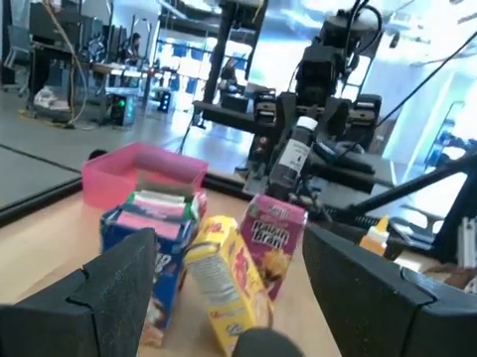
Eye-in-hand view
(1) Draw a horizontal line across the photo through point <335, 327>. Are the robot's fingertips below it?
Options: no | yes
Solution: no
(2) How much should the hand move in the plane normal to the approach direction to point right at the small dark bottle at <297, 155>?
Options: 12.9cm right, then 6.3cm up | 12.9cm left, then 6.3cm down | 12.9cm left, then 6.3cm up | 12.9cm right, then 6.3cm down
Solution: 12.9cm right, then 6.3cm down
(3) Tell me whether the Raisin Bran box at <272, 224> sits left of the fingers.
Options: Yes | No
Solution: No
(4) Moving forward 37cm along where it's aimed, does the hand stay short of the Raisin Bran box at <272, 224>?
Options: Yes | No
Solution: No
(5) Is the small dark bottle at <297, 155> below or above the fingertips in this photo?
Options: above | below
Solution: above
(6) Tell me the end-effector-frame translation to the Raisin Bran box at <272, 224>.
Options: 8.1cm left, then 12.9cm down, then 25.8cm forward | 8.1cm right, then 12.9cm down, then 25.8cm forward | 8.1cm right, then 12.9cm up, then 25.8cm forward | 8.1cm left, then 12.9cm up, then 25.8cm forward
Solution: 8.1cm right, then 12.9cm down, then 25.8cm forward
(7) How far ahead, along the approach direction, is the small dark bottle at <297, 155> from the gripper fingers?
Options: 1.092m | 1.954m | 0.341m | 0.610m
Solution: 0.341m
